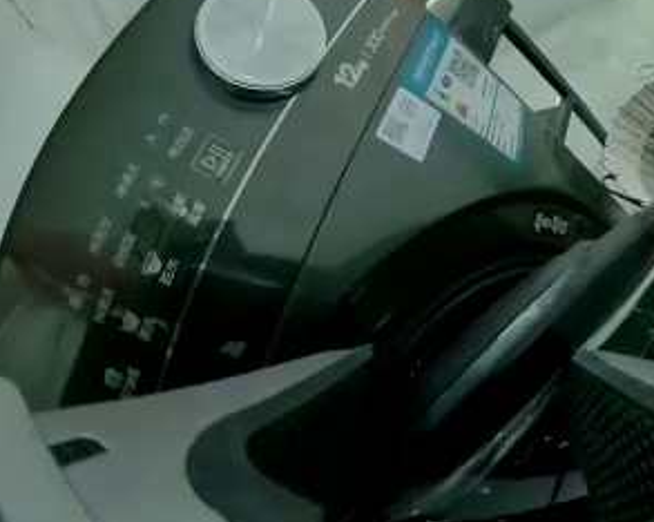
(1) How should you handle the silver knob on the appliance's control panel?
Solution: I should grip it gently around its rim and turn it slowly, without pulling on it.
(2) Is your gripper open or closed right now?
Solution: My gripper looks open, with its jaws apart.
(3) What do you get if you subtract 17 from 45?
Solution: Subtracting 17 from 45 gives 28.
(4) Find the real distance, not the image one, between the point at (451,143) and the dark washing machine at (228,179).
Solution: ~13.8 cm
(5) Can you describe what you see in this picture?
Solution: I see a tilted, close-up view of a dark front-loading washing machine with a silver knob, printed controls and stickers on its front, with parts of my gripper along the bottom and right edges.
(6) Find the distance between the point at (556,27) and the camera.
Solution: ~167.4 cm
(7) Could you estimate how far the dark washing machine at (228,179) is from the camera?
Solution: ~16.7 cm
